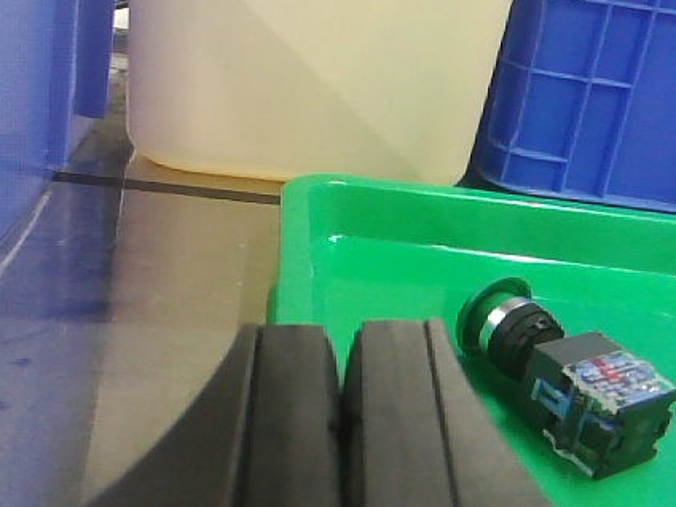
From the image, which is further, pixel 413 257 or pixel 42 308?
pixel 413 257

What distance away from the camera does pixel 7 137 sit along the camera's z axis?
1.107 ft

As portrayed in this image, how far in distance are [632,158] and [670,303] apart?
0.474ft

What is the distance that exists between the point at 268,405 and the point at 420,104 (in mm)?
394

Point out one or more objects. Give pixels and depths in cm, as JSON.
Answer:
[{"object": "green tray", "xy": [327, 246], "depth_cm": 40.5}]

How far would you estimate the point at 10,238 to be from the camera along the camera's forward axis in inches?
14.41

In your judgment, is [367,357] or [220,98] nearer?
[367,357]

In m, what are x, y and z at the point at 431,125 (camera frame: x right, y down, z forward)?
(0.057, -0.078, 0.474)

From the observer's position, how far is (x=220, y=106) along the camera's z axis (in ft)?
1.49

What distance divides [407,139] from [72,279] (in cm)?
22.0

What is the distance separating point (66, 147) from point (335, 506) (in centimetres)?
38.6

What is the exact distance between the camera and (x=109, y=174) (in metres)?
0.46

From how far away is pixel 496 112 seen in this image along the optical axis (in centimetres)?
52.6

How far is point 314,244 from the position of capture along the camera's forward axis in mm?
399

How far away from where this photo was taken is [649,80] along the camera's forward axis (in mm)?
497

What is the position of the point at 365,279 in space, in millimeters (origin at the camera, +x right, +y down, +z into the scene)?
(13, 13, 383)

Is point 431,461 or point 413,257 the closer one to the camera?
point 431,461

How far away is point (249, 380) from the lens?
93 mm
